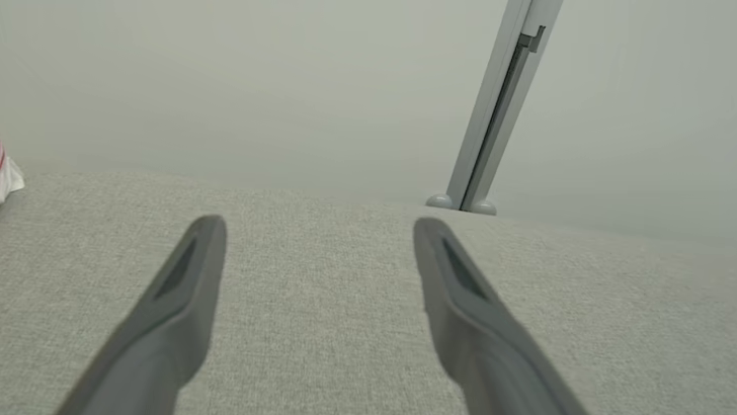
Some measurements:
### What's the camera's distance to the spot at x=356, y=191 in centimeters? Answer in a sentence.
It's 74.6 centimeters away.

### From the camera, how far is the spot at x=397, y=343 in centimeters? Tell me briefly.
Estimated at 27.3 centimeters.

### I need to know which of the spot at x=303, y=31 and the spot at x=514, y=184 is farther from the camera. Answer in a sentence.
I think the spot at x=514, y=184.

